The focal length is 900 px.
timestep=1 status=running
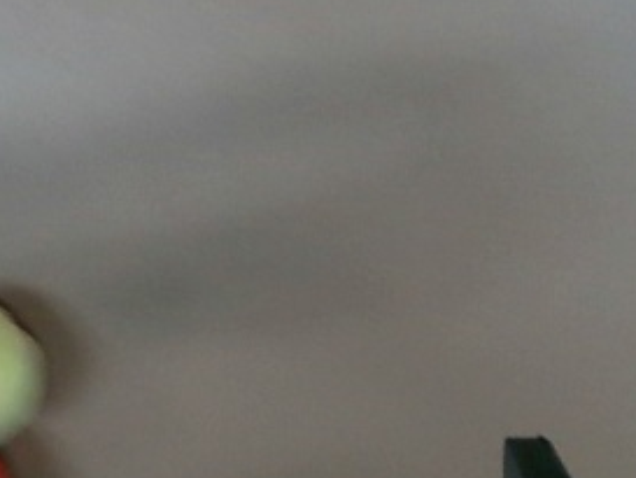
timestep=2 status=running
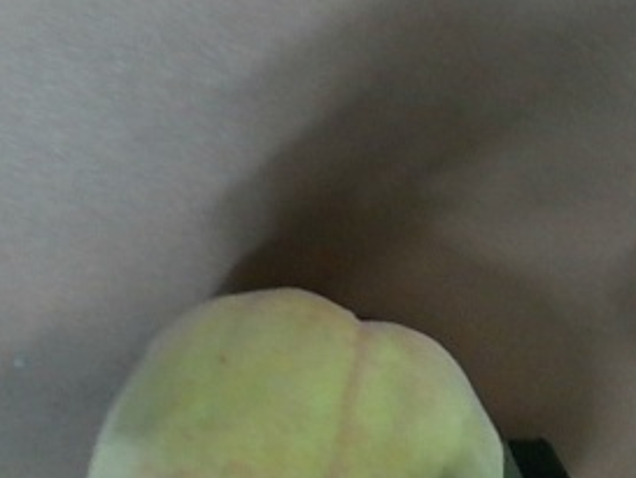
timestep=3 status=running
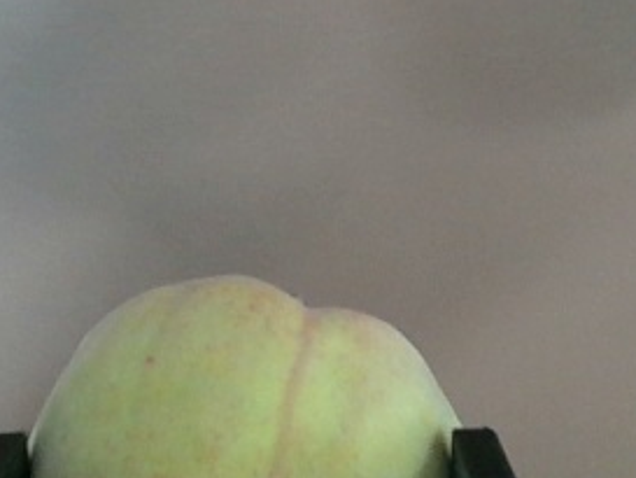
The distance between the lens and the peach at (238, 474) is 5 in.
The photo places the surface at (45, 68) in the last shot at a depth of 11 in.
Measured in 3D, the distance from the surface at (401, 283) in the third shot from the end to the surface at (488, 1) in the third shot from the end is 6 in.
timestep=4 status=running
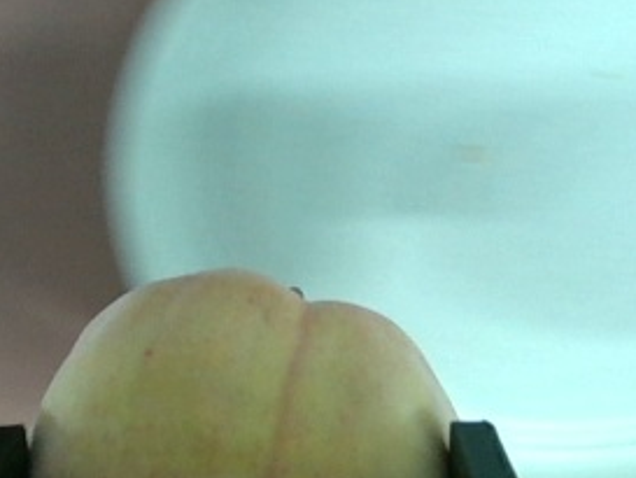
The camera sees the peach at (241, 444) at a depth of 5 in.
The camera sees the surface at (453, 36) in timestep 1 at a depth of 17 in.
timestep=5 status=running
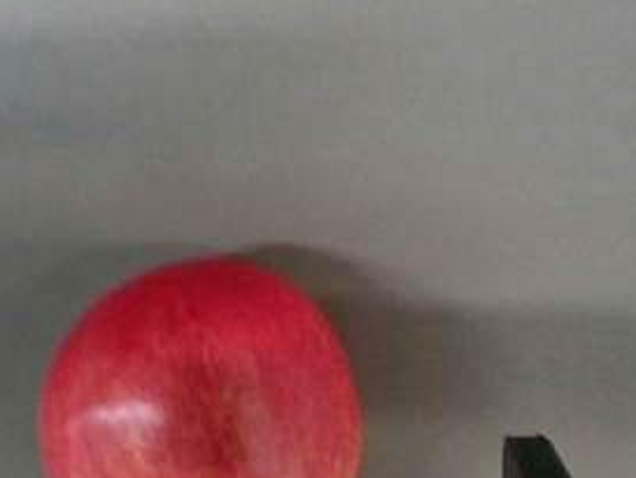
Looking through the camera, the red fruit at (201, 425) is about 8 in away.
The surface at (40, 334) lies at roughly 10 in from the camera.
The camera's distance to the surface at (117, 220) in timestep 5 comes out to 10 in.
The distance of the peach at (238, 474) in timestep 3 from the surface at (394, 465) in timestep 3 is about 1 in.
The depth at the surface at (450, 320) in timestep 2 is 7 in.
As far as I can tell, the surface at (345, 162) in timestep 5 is 9 in from the camera.
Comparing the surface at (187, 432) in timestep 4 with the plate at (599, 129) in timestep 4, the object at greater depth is the plate at (599, 129) in timestep 4.
